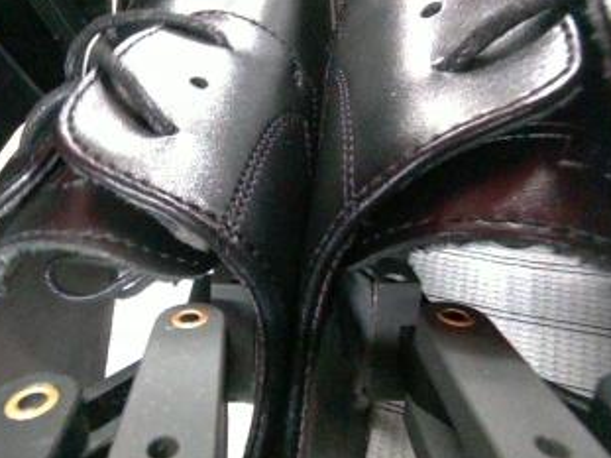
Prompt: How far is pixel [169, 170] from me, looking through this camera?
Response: Around 7.6 cm

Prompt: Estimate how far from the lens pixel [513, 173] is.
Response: Around 5.8 cm

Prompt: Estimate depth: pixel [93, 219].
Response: Around 7.0 cm

